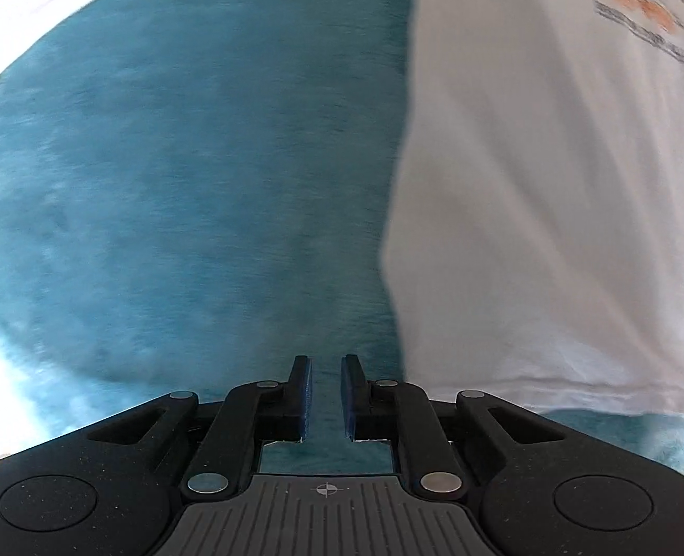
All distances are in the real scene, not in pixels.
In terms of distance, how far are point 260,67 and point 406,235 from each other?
4.36 inches

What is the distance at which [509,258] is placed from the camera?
18.4 cm

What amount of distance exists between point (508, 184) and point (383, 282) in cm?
8.1

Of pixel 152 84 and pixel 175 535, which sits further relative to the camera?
pixel 152 84

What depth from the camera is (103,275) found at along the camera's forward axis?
181 millimetres

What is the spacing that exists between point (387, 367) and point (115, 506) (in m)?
0.153

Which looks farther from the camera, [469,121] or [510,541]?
[469,121]

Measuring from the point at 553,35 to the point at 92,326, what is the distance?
0.312 m

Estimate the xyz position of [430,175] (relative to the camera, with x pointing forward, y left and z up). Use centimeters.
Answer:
(18.1, -4.3, 4.9)

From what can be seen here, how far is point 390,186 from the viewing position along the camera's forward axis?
18.1cm

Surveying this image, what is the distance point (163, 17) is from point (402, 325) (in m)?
0.213

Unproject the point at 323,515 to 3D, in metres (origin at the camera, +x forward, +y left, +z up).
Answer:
(0.053, 0.003, -0.037)

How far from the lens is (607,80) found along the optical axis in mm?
177

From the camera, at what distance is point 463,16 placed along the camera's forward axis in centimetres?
17.3

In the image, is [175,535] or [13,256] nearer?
[175,535]

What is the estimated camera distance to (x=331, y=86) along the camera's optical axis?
0.175 metres

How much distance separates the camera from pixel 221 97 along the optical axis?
17.3cm

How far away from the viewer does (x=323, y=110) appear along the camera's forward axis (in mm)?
176

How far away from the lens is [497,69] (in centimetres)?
17.6

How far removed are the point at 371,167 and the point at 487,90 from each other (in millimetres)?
77

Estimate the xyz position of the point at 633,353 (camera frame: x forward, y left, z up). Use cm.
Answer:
(19.3, -18.4, -4.7)
